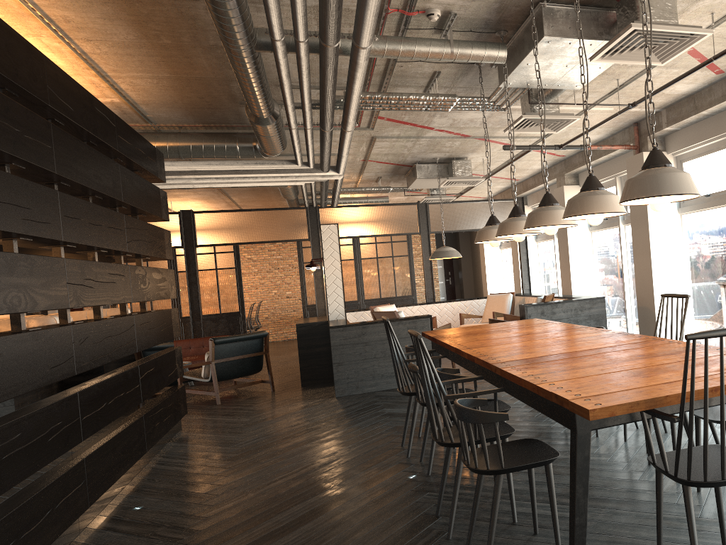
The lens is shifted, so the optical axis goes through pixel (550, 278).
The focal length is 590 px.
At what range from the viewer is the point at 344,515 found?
131 inches

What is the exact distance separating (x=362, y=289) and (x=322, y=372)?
4.27 meters

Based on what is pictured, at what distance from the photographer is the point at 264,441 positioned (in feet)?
16.7

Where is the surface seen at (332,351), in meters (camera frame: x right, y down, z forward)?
(-2.50, 0.84, 6.79)

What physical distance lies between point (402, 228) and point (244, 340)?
14.2ft

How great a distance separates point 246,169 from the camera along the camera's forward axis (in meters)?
7.00

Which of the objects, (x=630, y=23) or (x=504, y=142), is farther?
(x=504, y=142)

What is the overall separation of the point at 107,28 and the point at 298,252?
26.1 ft

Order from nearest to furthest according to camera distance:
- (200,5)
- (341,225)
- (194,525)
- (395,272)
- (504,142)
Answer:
(194,525), (200,5), (504,142), (341,225), (395,272)

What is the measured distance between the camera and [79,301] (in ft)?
11.6

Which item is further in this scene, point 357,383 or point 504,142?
point 504,142

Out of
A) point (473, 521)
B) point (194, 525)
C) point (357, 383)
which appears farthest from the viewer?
point (357, 383)

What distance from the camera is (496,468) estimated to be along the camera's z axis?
8.25 ft

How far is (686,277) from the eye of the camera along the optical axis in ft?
25.8

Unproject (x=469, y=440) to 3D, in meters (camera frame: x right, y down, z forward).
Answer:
(-0.37, 0.76, 2.77)

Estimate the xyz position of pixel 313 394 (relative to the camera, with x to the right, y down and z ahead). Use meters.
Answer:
(-2.85, 1.40, 7.09)

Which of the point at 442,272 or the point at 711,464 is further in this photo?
the point at 442,272

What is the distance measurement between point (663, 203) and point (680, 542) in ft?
5.05

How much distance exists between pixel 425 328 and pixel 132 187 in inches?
131

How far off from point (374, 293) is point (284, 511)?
8.85 m

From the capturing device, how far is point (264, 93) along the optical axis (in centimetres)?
455

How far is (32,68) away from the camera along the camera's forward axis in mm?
3186

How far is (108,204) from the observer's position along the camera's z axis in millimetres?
4555
